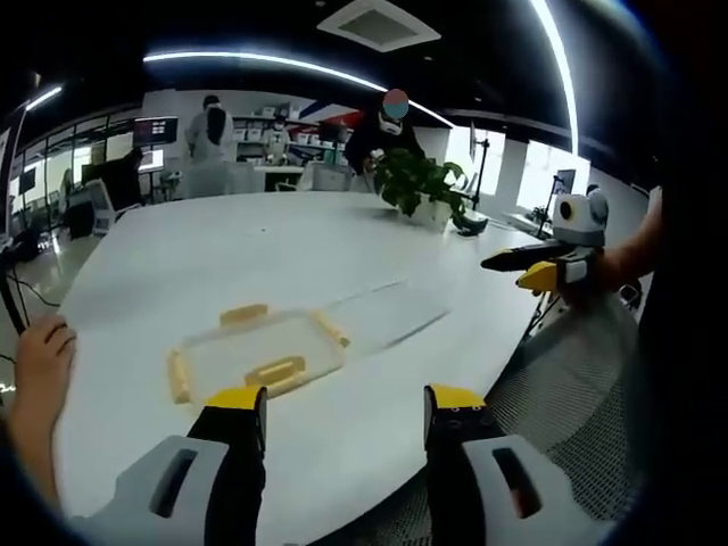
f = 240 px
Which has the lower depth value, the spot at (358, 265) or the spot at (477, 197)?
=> the spot at (358, 265)
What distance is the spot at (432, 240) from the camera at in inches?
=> 29.2 inches
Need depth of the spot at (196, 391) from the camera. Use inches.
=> 6.9 inches
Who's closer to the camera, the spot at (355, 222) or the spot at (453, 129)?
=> the spot at (355, 222)
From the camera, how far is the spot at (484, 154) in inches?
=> 77.5 inches
